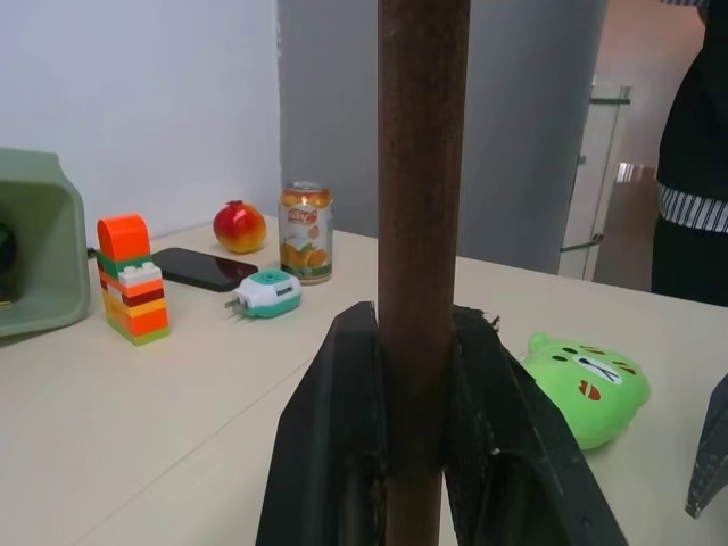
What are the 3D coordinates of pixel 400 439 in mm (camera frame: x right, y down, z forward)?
(6, 28, 77)

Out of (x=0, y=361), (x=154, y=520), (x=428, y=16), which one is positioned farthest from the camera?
(x=0, y=361)

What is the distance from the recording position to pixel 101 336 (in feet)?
1.33

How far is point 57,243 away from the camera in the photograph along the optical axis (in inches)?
16.80

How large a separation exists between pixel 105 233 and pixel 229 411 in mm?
189

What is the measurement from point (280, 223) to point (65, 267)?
218 mm

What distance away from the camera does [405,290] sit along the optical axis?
2.76 inches

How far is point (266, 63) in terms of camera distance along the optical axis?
0.79m

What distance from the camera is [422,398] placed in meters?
0.07

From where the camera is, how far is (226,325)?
0.43m

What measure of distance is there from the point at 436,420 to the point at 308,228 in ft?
1.45

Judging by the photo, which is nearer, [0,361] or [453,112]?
[453,112]

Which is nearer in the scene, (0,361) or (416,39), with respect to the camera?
(416,39)

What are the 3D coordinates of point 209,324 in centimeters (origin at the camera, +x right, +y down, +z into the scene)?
(-14.8, 4.8, 43.2)

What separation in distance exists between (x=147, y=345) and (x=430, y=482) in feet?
1.23

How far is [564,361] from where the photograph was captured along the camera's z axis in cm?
29.5

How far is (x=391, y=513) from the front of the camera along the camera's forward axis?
0.08 metres

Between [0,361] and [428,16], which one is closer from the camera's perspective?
[428,16]

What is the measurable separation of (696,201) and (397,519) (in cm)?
86.6

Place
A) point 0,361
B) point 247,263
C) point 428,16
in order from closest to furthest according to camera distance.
point 428,16 < point 0,361 < point 247,263

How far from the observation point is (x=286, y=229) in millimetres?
510

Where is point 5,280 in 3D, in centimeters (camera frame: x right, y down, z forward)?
(-36.4, 0.5, 44.9)
